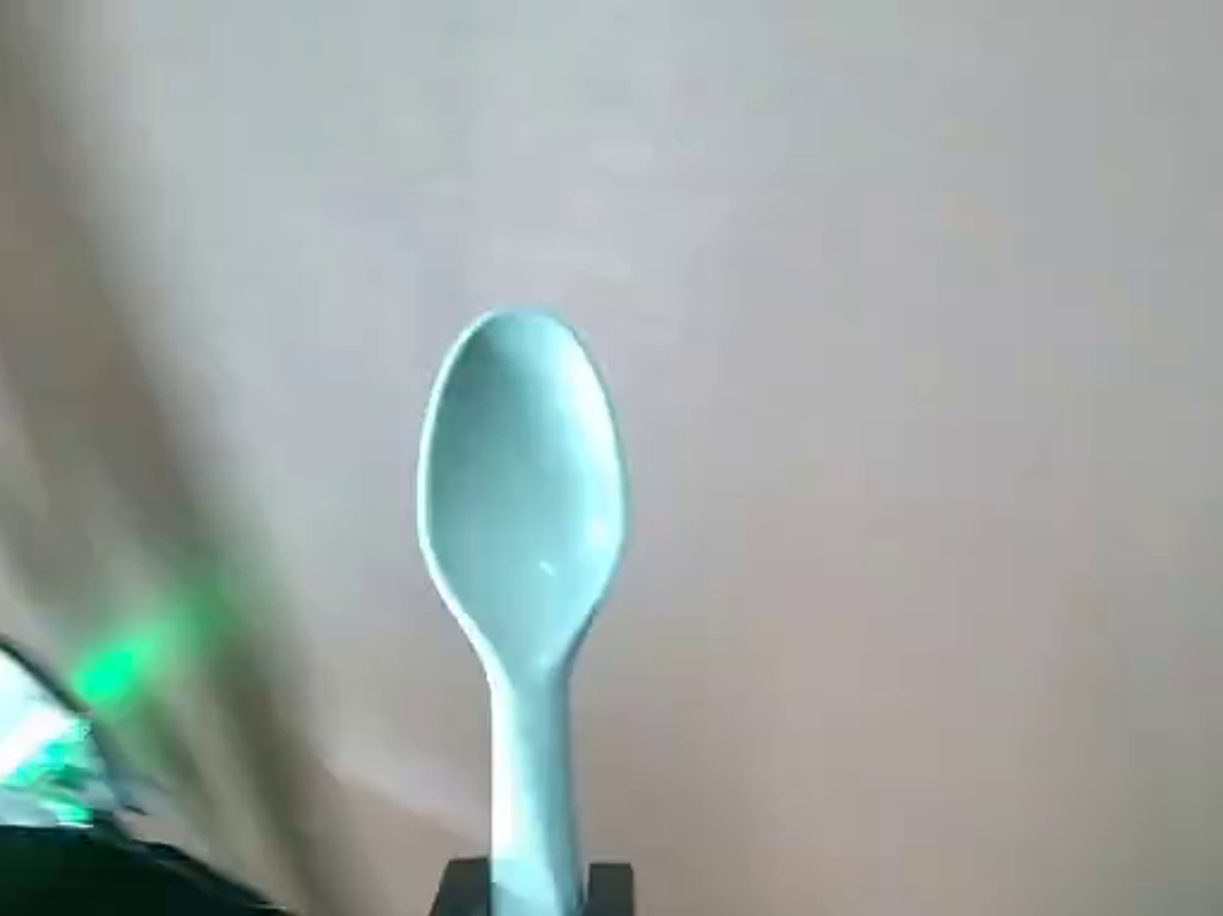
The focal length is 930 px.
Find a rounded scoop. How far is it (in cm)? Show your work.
Position in the image: (521, 485)
Edge pixels: (512, 310), (530, 669)
Span in the image = √((530 - 512)² + (669 - 310)²) = 359 px
Actual span ≈ 5.8 cm
Depth = focal length · actual span / span in the image = 930 · 5.8 / 359 = 15.0 cm
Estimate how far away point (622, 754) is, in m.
0.459
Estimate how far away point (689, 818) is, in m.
0.464
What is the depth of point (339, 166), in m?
0.333
